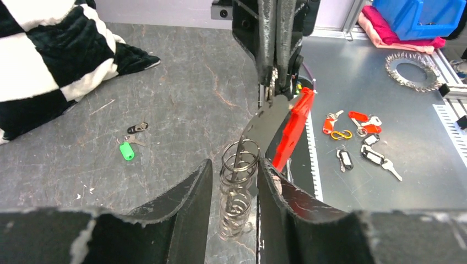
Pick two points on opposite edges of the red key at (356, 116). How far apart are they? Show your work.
Actual span ≈ 5.1 cm
Endpoints: (348, 114), (369, 119)
Span in the image = √((369 - 348)² + (119 - 114)²) = 22 px
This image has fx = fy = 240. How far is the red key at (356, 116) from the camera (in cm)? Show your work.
Depth = focal length × actual span / span in the image = 240 × 5.1 / 22 = 55.6 cm
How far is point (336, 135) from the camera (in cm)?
56.1
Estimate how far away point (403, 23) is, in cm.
71.9
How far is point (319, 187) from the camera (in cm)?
48.8
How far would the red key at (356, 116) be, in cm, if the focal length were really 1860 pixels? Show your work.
Depth = focal length × actual span / span in the image = 1860 × 5.1 / 22 = 431.2 cm
